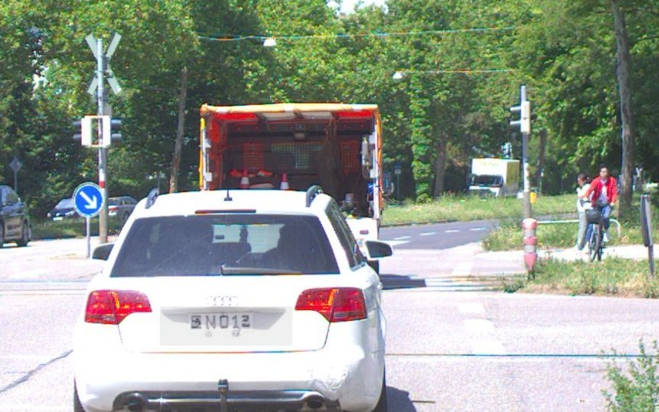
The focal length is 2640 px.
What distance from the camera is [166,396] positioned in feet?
44.8

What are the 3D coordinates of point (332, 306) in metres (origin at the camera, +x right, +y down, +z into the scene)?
(0.02, 0.52, 13.77)

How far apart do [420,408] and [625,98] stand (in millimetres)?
61142

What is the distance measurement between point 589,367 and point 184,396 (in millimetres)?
6523

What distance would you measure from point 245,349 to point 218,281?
1.24ft

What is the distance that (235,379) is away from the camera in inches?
539

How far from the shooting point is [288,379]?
538 inches

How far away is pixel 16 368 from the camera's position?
801 inches

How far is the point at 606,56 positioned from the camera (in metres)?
71.8

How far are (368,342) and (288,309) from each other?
1.51ft

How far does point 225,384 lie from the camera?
44.7 feet

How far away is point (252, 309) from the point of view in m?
13.7

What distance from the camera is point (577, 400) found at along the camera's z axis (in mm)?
17378

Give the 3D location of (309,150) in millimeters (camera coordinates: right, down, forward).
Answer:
(-265, -740, 35692)

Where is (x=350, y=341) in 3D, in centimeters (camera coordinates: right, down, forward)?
(11, 70, 1379)

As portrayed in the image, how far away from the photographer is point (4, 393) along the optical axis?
59.4 ft
